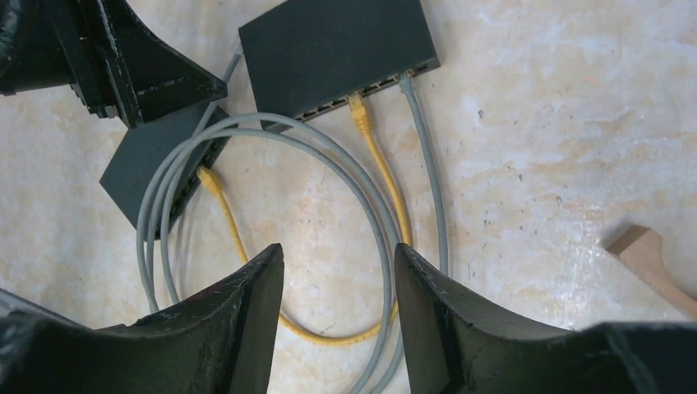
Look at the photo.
In 3D, how far are the fingertips from the yellow plug near 359,111? A rough figure will do. -> 17 cm
How far am I from the wooden block near 634,249, measured at the fingertips? A rough figure will do. -> 19 cm
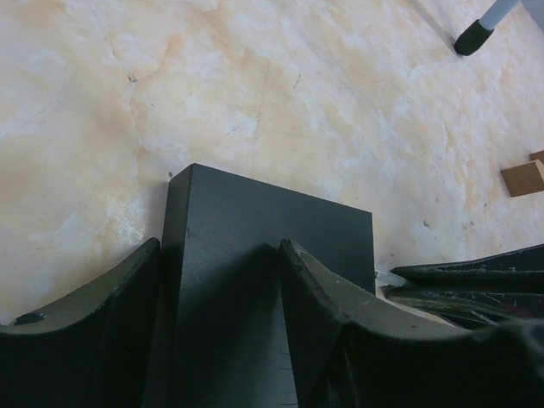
In 3D, how far are the fingertips from the wooden block near 529,178? A rough figure will do. -> 30 cm
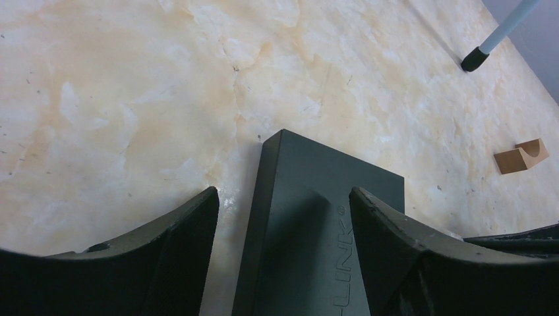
In 3D, how far are the fingertips from the wooden block near 515,160? A rough figure will do. -> 31 cm
